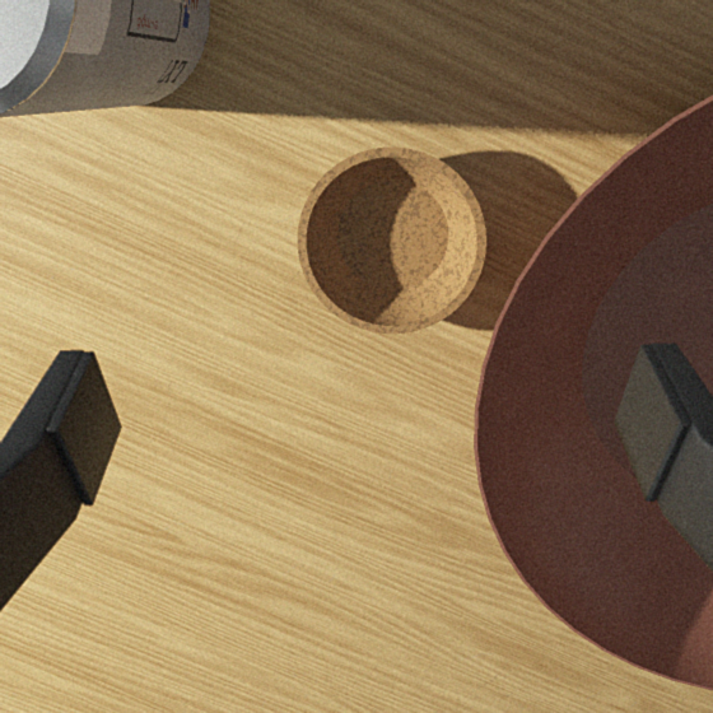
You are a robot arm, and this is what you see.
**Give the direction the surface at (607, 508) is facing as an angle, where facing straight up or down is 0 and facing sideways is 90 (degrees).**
Around 43°.

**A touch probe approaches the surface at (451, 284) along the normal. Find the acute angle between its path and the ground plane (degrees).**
Around 31°.

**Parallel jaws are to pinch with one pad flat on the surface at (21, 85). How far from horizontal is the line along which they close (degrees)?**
Around 45°.

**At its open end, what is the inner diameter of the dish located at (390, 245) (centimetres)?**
Around 6.7 cm.

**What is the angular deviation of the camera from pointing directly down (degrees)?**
Around 23°.

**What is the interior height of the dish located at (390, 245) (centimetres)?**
Around 1.7 cm.

